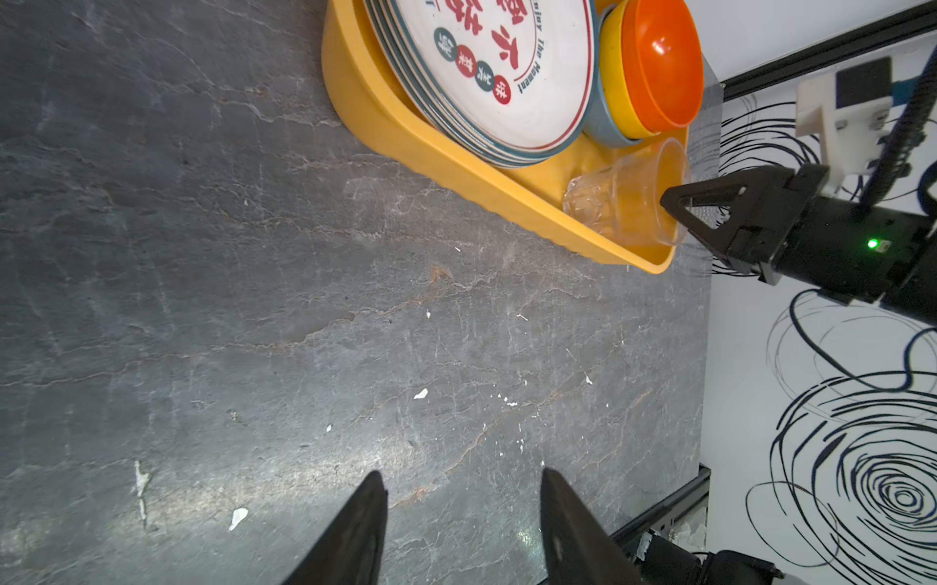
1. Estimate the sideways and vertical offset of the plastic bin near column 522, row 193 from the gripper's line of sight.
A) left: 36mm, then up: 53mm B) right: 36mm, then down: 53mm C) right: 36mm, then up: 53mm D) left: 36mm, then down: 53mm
C
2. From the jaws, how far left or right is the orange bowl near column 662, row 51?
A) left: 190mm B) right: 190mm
B
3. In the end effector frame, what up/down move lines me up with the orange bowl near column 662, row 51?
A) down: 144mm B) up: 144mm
B
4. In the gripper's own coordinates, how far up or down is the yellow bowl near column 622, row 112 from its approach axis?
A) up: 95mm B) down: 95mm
A
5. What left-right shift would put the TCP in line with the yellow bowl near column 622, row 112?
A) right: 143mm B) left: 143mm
A
